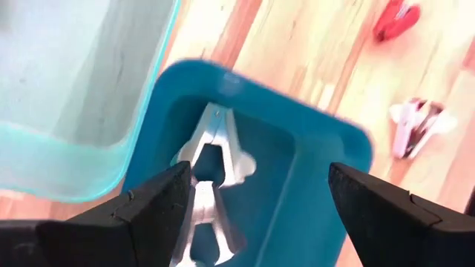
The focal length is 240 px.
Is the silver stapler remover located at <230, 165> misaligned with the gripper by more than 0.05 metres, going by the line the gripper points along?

no

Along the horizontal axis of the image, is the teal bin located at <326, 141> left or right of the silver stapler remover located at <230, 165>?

right

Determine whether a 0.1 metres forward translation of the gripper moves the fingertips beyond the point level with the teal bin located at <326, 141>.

yes

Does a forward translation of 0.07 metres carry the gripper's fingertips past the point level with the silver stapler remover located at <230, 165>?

yes

